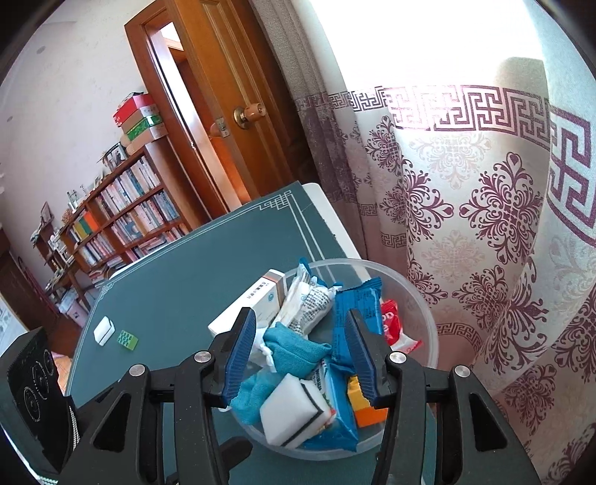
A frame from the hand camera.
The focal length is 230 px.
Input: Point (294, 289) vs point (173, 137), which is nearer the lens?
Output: point (294, 289)
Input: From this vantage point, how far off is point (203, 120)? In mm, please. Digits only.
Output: 1342
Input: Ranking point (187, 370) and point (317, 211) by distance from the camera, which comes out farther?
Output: point (317, 211)
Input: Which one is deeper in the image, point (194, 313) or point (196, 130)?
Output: point (196, 130)
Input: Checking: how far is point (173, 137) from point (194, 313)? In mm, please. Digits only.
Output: 1291
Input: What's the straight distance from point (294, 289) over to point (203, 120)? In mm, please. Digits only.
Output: 1615
